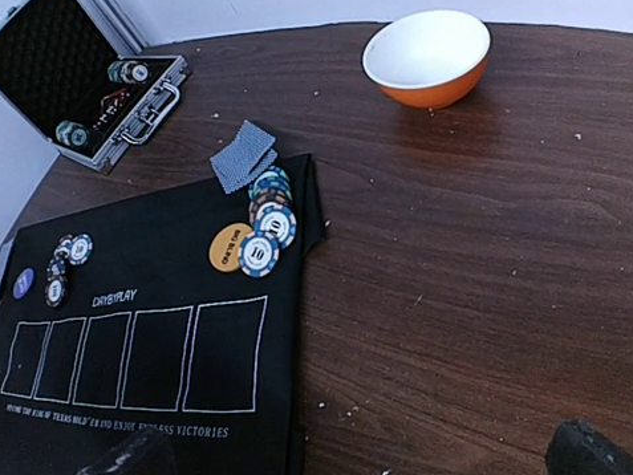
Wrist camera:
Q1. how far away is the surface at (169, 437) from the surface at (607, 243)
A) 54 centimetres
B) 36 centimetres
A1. B)

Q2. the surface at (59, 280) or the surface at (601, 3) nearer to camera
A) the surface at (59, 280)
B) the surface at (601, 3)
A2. B)

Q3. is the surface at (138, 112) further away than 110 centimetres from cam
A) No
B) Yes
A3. A)

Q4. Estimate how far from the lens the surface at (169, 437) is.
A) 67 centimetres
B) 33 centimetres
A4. B)

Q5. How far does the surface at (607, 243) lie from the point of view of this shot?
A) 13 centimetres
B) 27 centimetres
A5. B)

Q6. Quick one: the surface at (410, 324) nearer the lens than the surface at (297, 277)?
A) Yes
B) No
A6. A)

